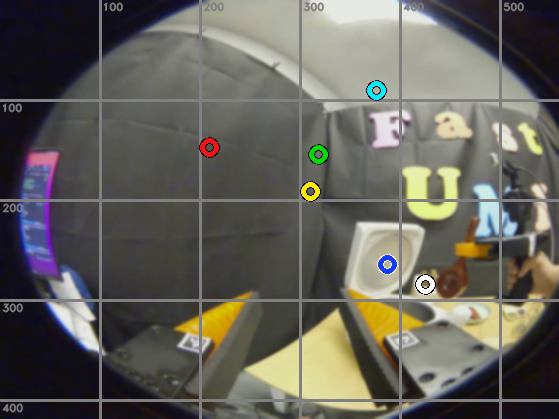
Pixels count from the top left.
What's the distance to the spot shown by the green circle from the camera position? Approximately 124.3 centimetres.
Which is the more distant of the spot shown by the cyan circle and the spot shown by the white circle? It's the spot shown by the cyan circle.
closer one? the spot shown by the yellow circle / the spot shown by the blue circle Looks like the spot shown by the blue circle.
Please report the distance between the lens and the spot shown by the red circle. About 67.1 centimetres from the camera.
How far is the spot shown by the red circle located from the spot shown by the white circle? That's roughly 108.8 centimetres.
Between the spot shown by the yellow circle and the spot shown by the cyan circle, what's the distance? About 262.1 centimetres, straight-line.
